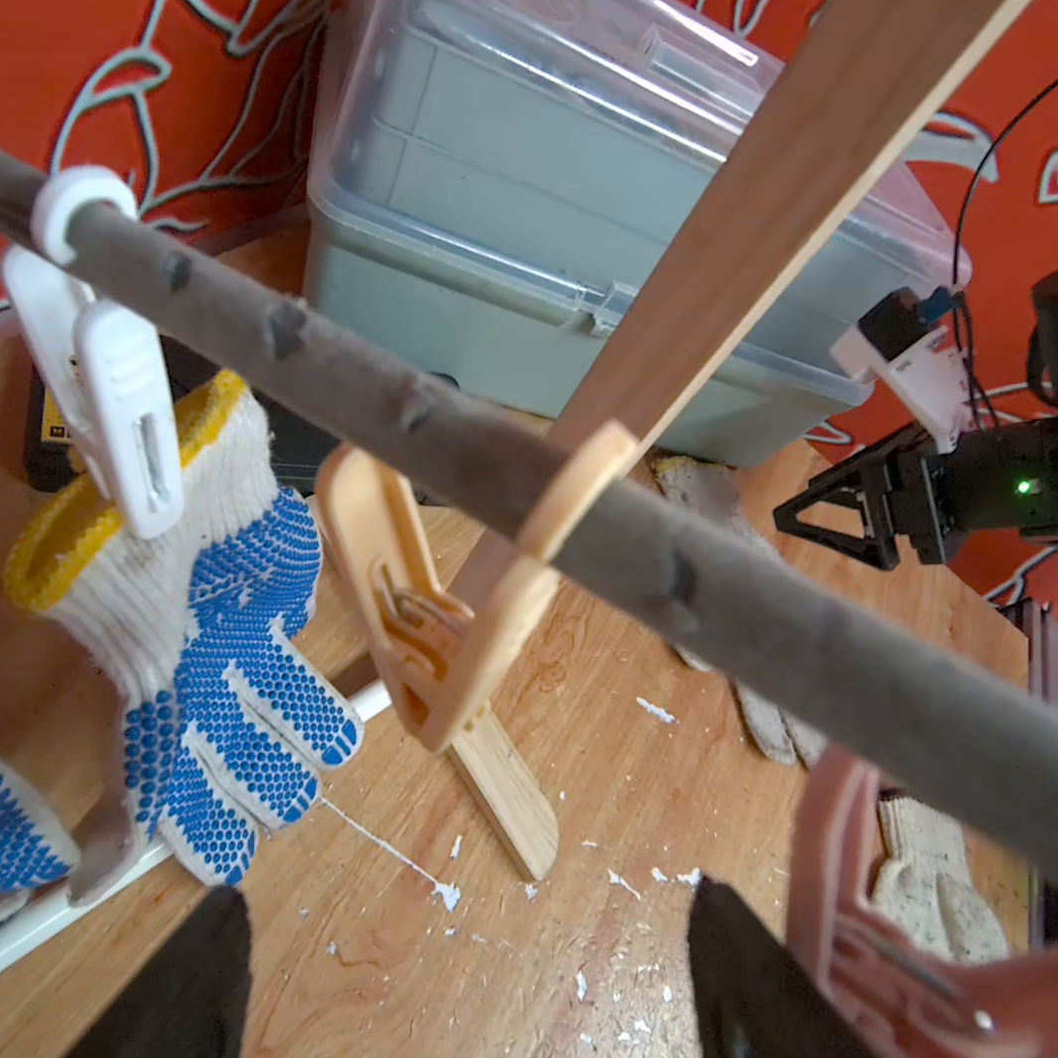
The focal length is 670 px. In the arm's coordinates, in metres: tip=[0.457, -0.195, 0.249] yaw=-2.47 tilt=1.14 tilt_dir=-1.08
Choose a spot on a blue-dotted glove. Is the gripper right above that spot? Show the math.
Blue-dotted glove: pixel (184, 607)
Where the gripper would land: (255, 1011)
Offset right in the picture ≈ -0.054 m
Offset up in the picture ≈ 0.089 m
Picture right, in the arm's axes = (cos(yaw), sin(yaw)) = (cos(-2.47), sin(-2.47)) = (-0.783, -0.622)
Picture up, in the arm's axes = (-sin(yaw), cos(yaw)) = (0.622, -0.783)
Move = offset right × picture right + offset up × picture up = -0.054 × (-0.783, -0.622) + 0.089 × (0.622, -0.783) = (0.098, -0.036) m
New position = tip + move = (0.457, -0.195) + (0.098, -0.036) = (0.555, -0.231) m
Length of the move = √(0.098² + (-0.036)²) = 0.104 m
Lined up (within 0.02 m)? 0.104 ≥ 0.02, so no
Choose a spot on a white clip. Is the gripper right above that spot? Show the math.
White clip: pixel (91, 341)
Where the gripper would land: (255, 1011)
Offset right in the picture ≈ -0.074 m
Offset up in the picture ≈ 0.084 m
Picture right, in the arm's axes = (cos(yaw), sin(yaw)) = (cos(-2.47), sin(-2.47)) = (-0.783, -0.622)
Picture up, in the arm's axes = (-sin(yaw), cos(yaw)) = (0.622, -0.783)
Move = offset right × picture right + offset up × picture up = -0.074 × (-0.783, -0.622) + 0.084 × (0.622, -0.783) = (0.110, -0.020) m
New position = tip + move = (0.457, -0.195) + (0.110, -0.020) = (0.567, -0.215) m
Length of the move = √(0.110² + (-0.020)²) = 0.112 m
Lined up (within 0.02 m)? 0.112 ≥ 0.02, so no
